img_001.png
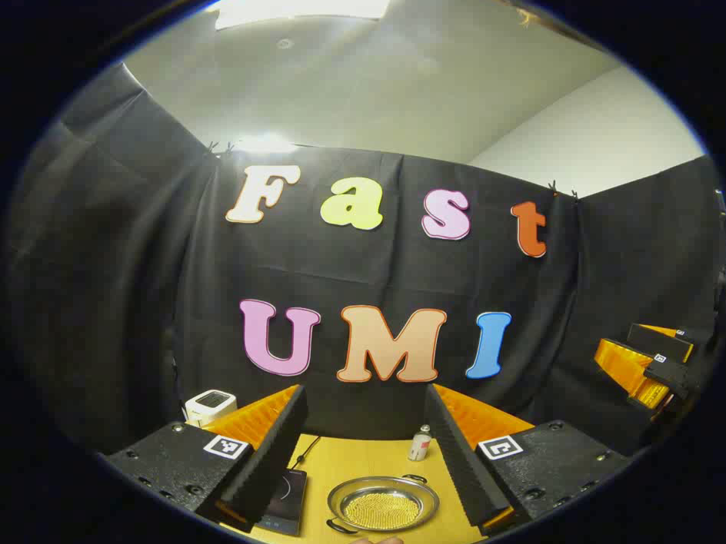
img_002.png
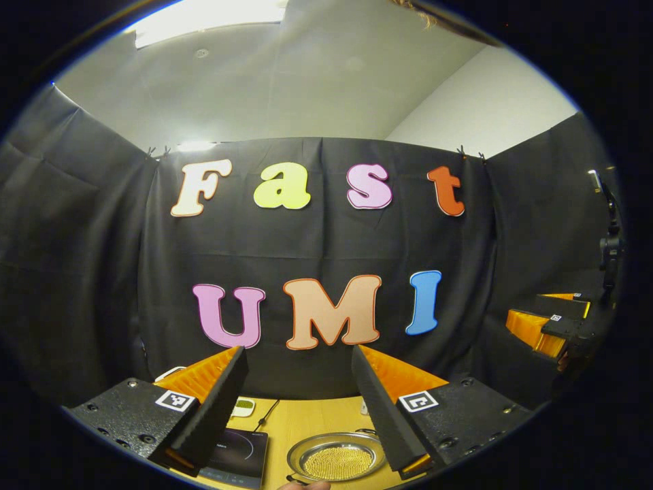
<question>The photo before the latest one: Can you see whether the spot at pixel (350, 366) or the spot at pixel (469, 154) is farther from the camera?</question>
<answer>The spot at pixel (469, 154) is farther.</answer>
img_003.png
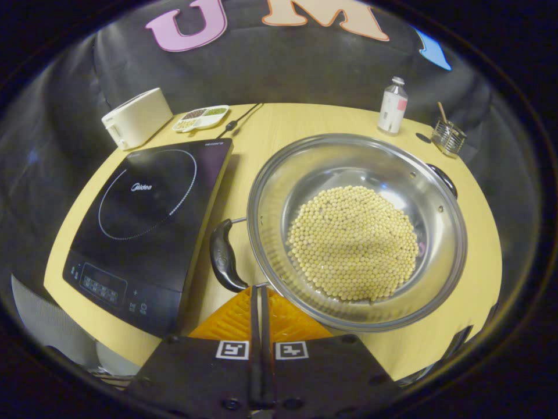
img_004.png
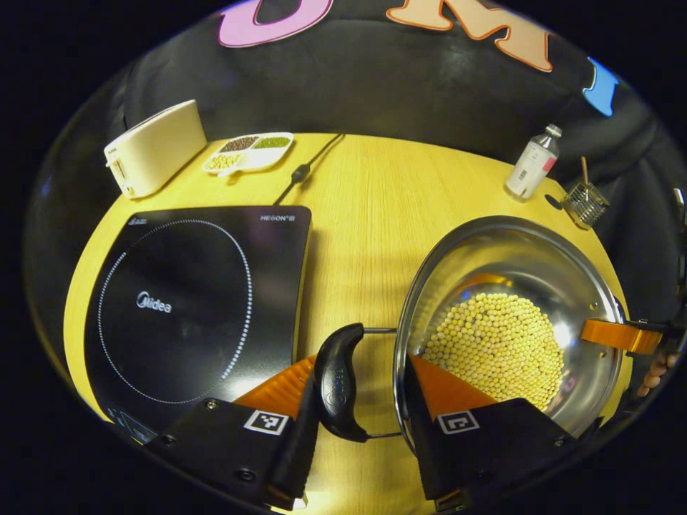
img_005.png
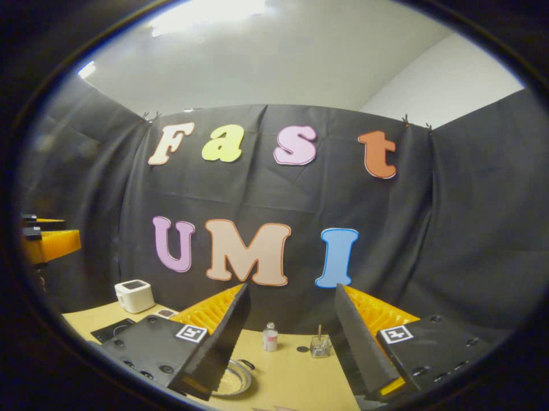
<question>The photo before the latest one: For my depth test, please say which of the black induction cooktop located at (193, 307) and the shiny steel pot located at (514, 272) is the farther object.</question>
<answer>That's the shiny steel pot.</answer>
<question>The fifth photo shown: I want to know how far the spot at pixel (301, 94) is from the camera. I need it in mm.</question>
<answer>That's 1900 mm.</answer>
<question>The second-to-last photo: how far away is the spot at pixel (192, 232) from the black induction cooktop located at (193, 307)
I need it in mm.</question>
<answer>That's roughly 89 mm.</answer>
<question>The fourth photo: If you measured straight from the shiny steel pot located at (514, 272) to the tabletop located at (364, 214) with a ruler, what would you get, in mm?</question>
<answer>I get 189 mm.</answer>
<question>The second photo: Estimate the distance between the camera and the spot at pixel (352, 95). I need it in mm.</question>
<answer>Somewhere near 1514 mm.</answer>
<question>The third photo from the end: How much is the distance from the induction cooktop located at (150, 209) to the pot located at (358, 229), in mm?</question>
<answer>About 303 mm.</answer>
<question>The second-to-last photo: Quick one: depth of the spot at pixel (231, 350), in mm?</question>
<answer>Maybe 132 mm.</answer>
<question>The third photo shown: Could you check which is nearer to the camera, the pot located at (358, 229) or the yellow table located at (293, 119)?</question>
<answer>The pot is closer to the camera.</answer>
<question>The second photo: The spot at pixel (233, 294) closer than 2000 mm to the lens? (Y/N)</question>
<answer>Y.</answer>
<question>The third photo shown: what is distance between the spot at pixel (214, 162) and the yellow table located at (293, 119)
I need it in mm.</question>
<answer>Roughly 315 mm.</answer>
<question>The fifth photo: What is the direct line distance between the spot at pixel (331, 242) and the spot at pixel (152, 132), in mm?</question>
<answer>1348 mm</answer>
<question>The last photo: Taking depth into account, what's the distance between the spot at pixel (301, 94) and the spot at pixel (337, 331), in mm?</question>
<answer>My estimate is 2619 mm.</answer>
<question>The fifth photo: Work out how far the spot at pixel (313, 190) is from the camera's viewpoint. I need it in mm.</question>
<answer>Roughly 783 mm from the viewpoint.</answer>
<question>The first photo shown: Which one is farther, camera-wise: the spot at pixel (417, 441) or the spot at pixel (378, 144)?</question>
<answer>The spot at pixel (378, 144) is further away.</answer>
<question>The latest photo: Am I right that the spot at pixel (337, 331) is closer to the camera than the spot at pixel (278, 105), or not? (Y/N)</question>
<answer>Y.</answer>
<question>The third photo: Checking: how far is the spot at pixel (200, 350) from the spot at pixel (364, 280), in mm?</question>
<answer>Approximately 207 mm.</answer>
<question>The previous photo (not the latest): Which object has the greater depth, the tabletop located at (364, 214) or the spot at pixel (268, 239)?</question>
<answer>The tabletop located at (364, 214) lies farther out.</answer>
